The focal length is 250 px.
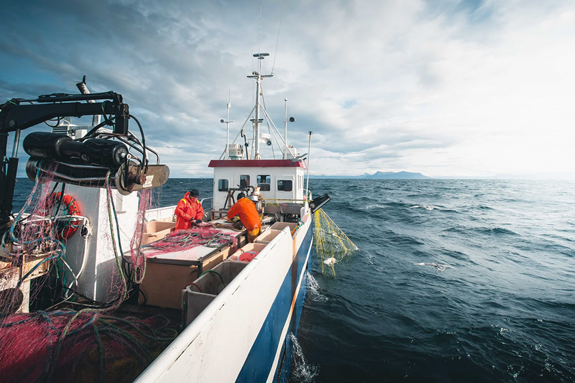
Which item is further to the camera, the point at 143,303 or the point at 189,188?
the point at 189,188

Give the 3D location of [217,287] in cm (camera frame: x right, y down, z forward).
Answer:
(-91, 125, 319)

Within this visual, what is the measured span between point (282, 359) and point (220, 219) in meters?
4.11

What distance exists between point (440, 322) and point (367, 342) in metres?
2.06

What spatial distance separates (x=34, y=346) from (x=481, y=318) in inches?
322

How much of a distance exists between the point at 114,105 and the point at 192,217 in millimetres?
3312

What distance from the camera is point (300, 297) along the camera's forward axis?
589 centimetres

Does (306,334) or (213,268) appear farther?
(306,334)

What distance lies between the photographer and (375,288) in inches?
306

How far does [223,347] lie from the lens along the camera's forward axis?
1.77 metres

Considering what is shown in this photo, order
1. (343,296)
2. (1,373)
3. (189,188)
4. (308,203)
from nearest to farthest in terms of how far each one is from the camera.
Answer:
(1,373), (343,296), (308,203), (189,188)

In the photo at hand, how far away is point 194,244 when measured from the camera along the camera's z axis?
3.95 metres

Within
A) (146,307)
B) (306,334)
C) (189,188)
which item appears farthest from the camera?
(189,188)

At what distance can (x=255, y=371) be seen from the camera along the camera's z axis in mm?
2471

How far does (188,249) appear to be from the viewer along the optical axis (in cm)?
371

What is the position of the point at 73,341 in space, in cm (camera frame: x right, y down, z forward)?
(-193, 136, 221)

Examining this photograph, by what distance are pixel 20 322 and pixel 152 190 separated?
5.46 feet

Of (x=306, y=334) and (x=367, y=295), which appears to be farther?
(x=367, y=295)

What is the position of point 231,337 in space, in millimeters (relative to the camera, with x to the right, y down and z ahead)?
(-431, 1133, 1896)

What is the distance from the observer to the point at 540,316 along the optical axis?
6.19 meters

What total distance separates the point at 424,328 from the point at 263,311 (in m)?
4.88

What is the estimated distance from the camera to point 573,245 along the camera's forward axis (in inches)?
538

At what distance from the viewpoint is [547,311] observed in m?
6.50
